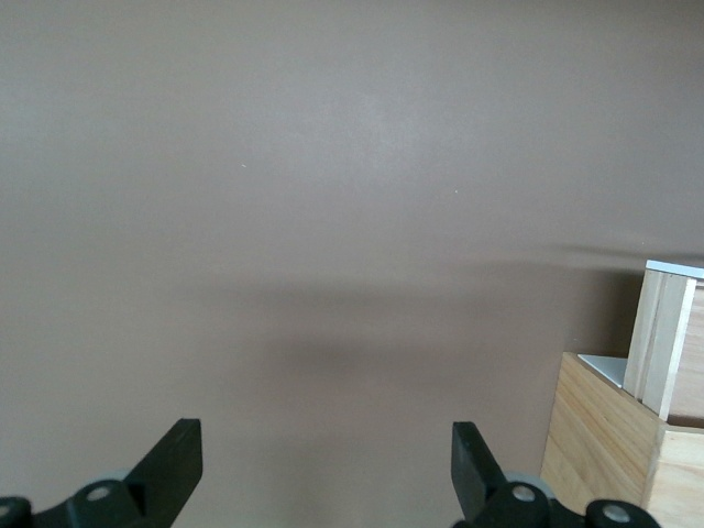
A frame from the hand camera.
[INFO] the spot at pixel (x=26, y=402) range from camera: 615 millimeters
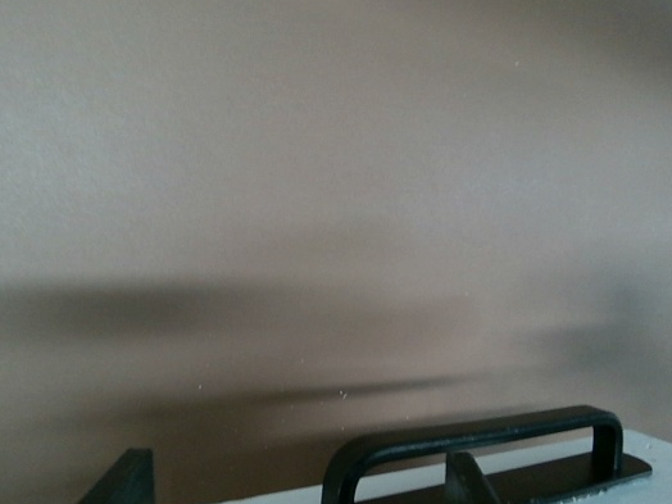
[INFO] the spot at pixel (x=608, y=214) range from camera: 473 millimeters
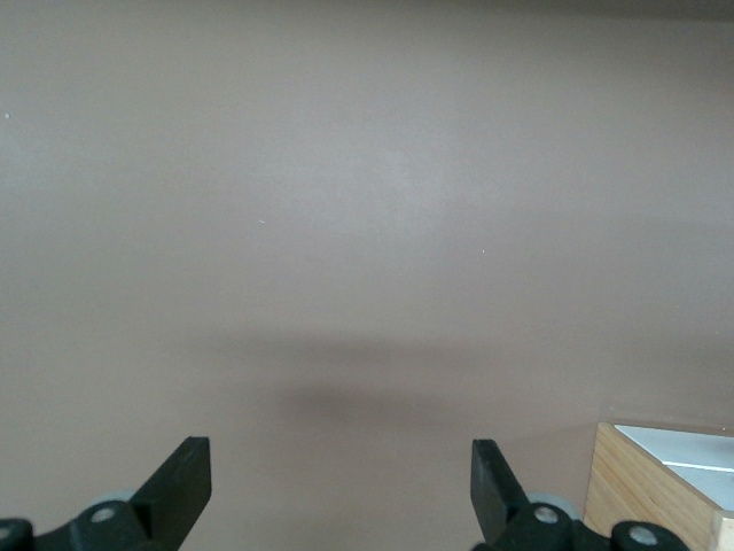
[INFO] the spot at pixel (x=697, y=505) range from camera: 404 millimeters
